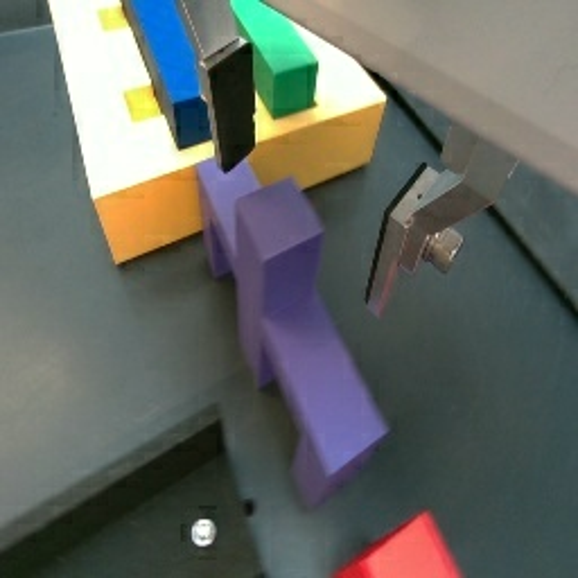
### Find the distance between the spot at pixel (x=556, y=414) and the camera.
It's roughly 24 centimetres from the lens.

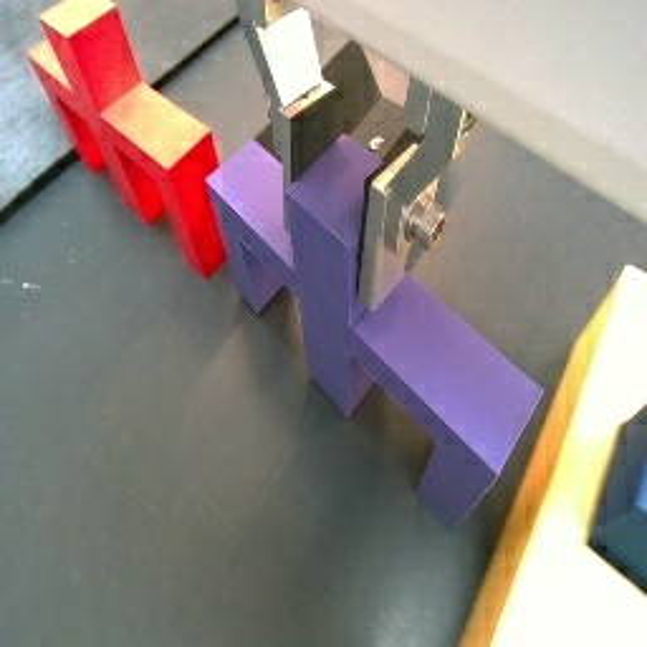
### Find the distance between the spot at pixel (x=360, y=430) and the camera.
It's roughly 20 centimetres from the lens.

